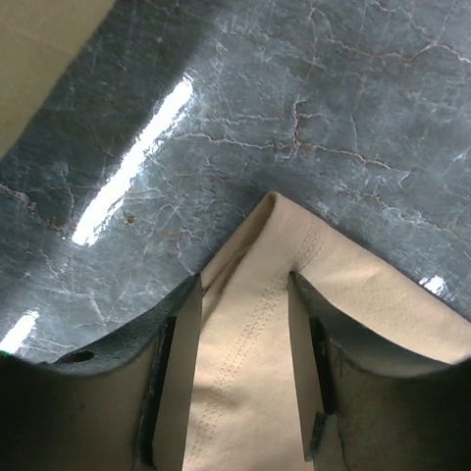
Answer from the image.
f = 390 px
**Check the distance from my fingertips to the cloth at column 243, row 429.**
Roughly 0.07 m.

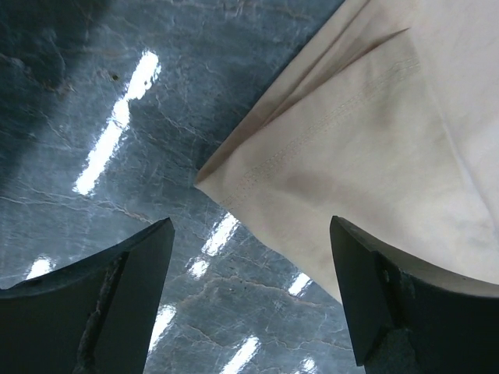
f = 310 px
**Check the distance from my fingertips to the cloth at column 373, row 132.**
Roughly 0.09 m.

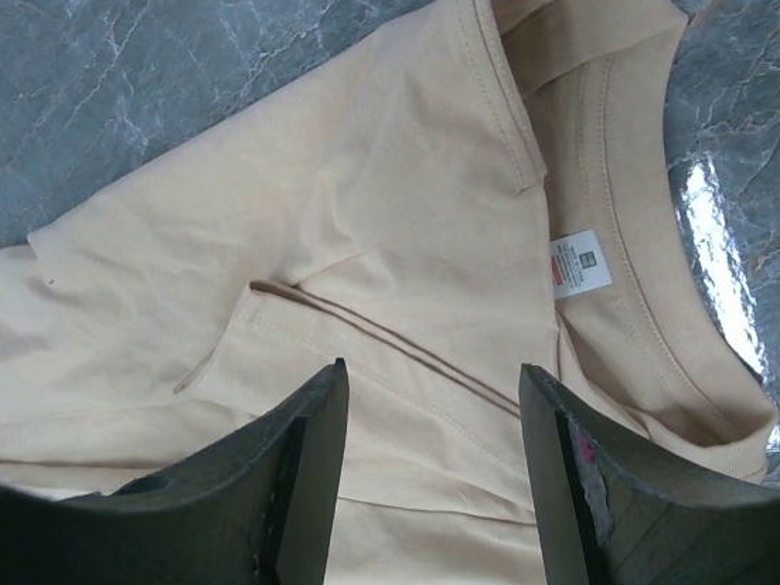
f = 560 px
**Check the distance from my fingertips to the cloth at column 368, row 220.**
Roughly 0.09 m.

